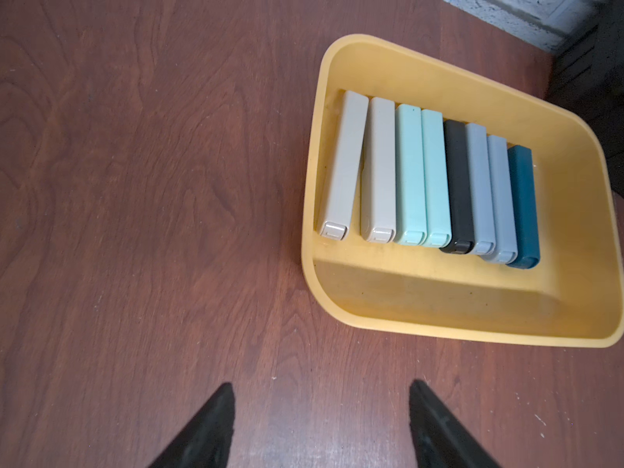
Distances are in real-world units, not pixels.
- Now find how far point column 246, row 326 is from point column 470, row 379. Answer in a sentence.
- Going straight from point column 470, row 379 to point column 246, row 326 covers 9.6 inches.
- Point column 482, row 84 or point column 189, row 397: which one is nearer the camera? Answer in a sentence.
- For point column 482, row 84 versus point column 189, row 397, closer to the camera is point column 189, row 397.
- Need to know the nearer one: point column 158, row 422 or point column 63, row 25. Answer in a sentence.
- Comparing point column 158, row 422 and point column 63, row 25, the smaller distance from the camera belongs to point column 158, row 422.
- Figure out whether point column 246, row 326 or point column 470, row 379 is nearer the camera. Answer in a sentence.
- In the depth comparison of point column 470, row 379 and point column 246, row 326, the closer one is point column 246, row 326.
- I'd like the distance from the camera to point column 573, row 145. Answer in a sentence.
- Relative to the camera, point column 573, row 145 sits at a depth of 12.0 inches.
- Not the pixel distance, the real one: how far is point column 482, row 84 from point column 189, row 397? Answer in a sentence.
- The straight-line distance between point column 482, row 84 and point column 189, row 397 is 15.3 inches.
